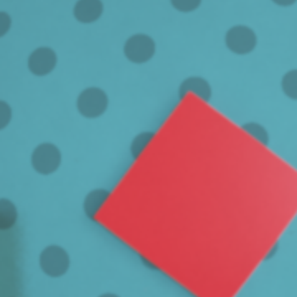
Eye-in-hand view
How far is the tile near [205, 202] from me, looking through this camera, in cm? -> Maybe 15.1 cm.
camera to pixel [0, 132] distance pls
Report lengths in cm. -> That's 16.4 cm.
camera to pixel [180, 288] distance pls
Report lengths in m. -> Close to 0.151 m.
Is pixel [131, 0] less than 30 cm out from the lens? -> Yes.
